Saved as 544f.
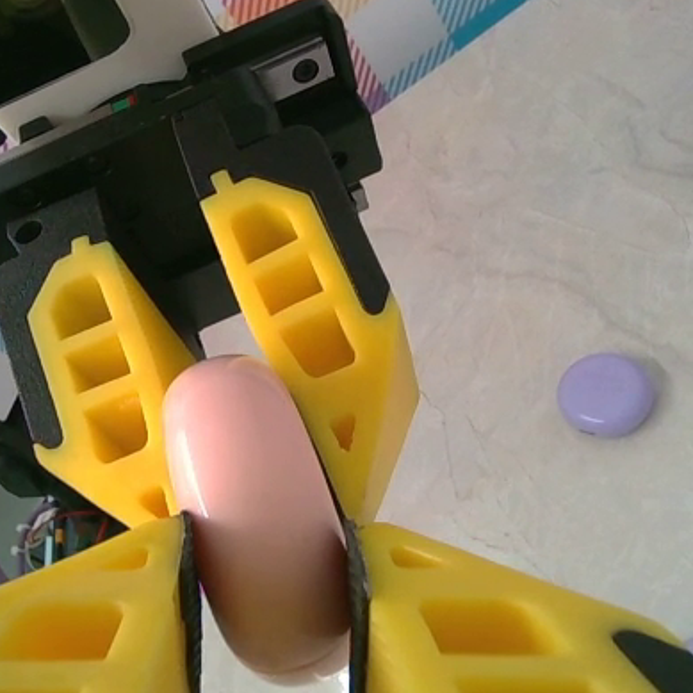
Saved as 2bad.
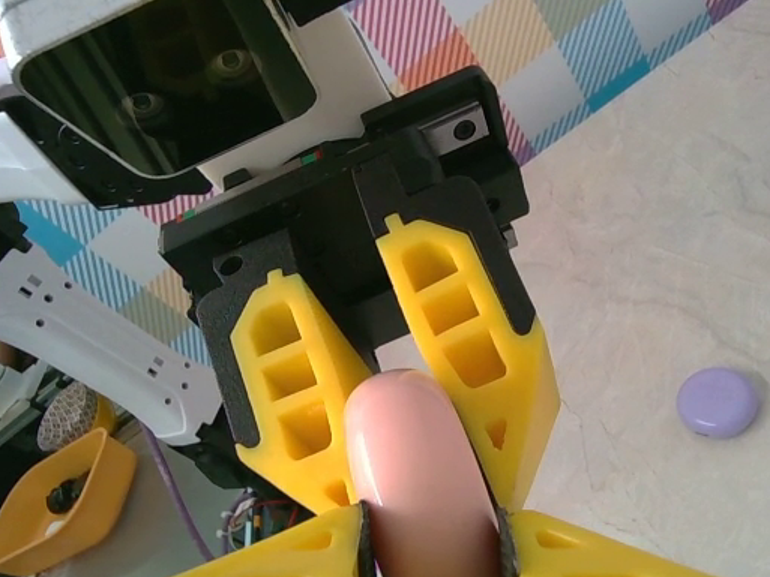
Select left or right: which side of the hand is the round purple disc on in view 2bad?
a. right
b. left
a.

